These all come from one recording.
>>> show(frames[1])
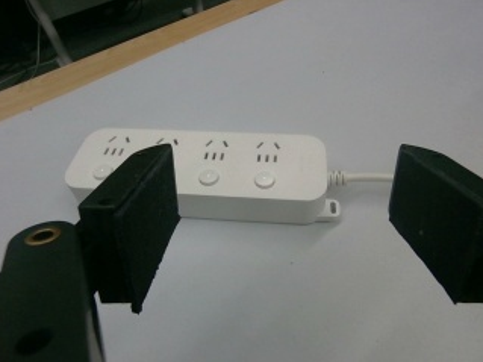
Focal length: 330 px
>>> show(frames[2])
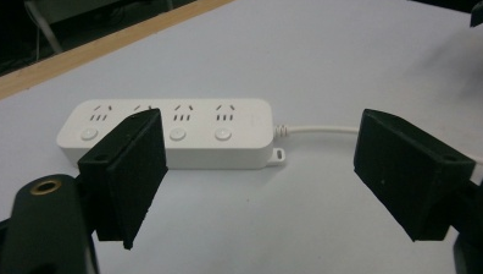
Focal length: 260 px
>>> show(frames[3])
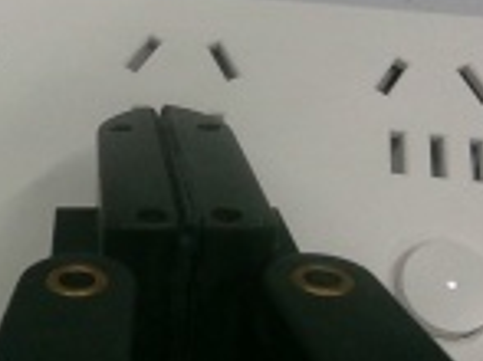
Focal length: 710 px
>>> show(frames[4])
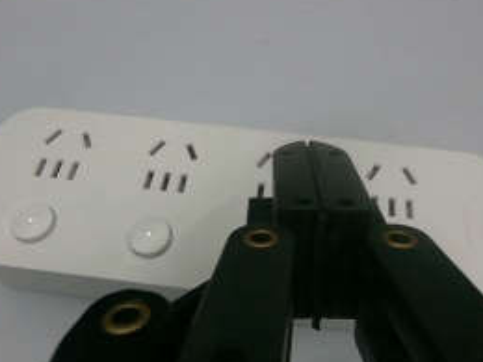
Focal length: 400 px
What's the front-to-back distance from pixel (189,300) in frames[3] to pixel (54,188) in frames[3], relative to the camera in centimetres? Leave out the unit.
2.8

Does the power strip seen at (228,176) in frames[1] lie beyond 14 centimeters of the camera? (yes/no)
yes

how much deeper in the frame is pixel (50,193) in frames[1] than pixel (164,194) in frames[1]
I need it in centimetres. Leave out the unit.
19.4

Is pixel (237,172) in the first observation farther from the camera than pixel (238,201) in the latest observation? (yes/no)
yes

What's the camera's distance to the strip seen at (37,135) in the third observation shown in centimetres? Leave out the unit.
11.3

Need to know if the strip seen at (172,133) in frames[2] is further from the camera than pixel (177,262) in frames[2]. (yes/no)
yes

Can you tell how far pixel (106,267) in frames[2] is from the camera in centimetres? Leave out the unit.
19.4

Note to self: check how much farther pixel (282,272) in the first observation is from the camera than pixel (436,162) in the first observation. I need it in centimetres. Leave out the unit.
13.7

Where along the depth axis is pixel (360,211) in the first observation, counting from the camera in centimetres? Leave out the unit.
25.3

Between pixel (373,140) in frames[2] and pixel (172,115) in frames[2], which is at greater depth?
pixel (172,115) in frames[2]

